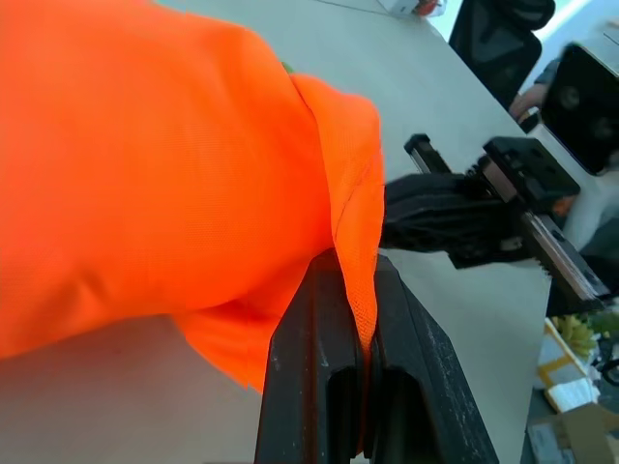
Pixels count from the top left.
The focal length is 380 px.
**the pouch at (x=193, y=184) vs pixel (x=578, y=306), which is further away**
pixel (x=578, y=306)

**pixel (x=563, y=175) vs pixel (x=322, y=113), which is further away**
pixel (x=563, y=175)

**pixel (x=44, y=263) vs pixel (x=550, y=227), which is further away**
pixel (x=550, y=227)

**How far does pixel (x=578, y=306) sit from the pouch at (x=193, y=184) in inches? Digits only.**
6

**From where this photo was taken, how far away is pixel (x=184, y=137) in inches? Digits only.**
4

